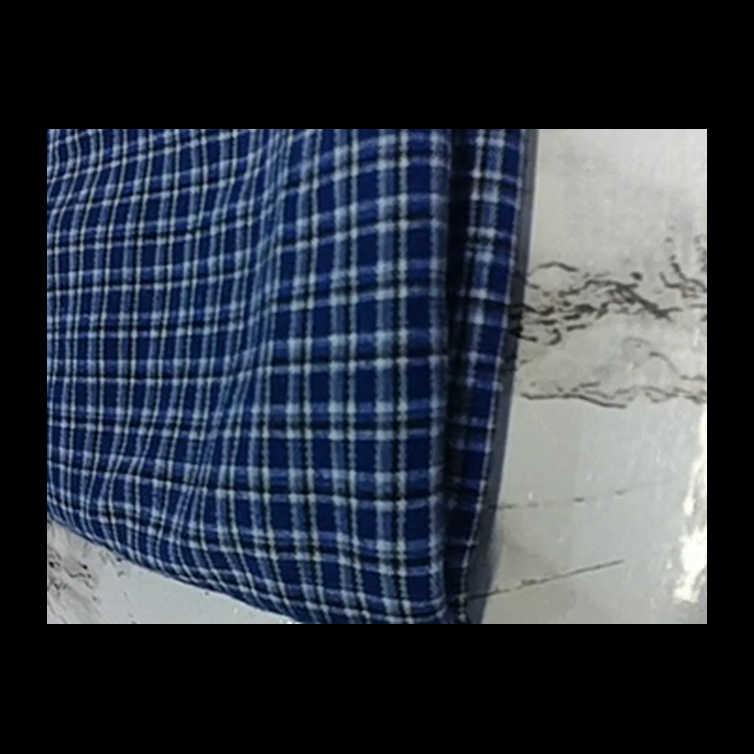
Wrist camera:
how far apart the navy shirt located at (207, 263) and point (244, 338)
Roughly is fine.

It comes to 2 cm.

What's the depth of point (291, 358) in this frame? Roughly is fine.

Roughly 9 cm.

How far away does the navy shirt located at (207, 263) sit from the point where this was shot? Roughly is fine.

Around 12 cm.

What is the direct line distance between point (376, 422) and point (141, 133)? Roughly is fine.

Around 9 cm, point to point.

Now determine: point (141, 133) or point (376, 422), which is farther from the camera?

Point (141, 133) is deeper.

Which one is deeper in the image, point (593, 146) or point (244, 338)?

Point (244, 338) is farther.

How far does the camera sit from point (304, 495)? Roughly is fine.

Approximately 9 cm.

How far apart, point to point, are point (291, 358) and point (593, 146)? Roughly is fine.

Just about 6 cm.

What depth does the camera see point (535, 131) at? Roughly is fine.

Approximately 9 cm.

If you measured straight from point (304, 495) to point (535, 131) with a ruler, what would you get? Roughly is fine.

It's about 7 cm.

